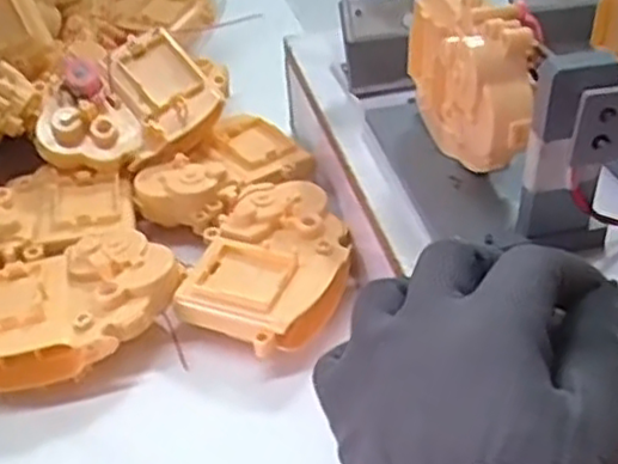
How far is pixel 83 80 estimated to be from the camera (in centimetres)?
45.1

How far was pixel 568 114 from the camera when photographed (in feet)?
0.94

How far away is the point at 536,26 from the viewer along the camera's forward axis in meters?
0.32

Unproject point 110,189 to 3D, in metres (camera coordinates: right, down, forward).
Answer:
(-0.108, -0.023, 0.446)

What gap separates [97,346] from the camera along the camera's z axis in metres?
0.36

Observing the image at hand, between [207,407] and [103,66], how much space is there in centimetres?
21.8

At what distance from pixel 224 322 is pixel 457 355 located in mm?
165

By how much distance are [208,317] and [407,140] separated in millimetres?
127

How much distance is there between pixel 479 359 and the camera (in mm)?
233

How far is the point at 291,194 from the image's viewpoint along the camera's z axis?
42.7cm

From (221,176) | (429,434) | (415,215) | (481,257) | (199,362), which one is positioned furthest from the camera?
(221,176)

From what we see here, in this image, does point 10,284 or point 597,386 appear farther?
point 10,284

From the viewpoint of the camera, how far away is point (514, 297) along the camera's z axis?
0.25 meters

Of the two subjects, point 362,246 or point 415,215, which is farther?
point 362,246

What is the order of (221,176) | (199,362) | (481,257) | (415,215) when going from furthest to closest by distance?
1. (221,176)
2. (199,362)
3. (415,215)
4. (481,257)

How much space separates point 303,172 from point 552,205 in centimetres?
18.7

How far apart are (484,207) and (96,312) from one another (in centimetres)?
18.0

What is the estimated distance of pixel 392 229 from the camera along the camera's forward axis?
0.34 m

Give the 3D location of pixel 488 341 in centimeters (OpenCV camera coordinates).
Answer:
(5.3, 3.2, 23.5)

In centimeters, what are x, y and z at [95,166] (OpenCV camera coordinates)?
(-11.9, -3.6, 45.5)

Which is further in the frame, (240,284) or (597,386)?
(240,284)

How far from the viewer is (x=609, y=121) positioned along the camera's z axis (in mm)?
273
